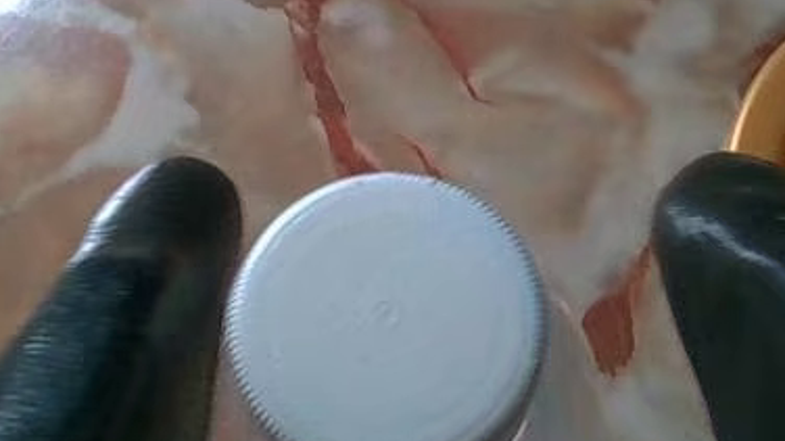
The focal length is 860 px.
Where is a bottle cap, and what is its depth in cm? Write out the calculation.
Position in the image: (387, 312)
Opposite edges: (245, 261), (525, 401)
Size in the image = sqrt((525 - 245)^2 + (401 - 261)^2) = 313 px
Actual size ≈ 3.1 cm
Depth = focal length * actual size / size in the image = 860 * 3.1 / 313 = 8.5 cm
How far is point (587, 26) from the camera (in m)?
0.255
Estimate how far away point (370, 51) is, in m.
0.255
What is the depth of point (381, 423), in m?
0.080
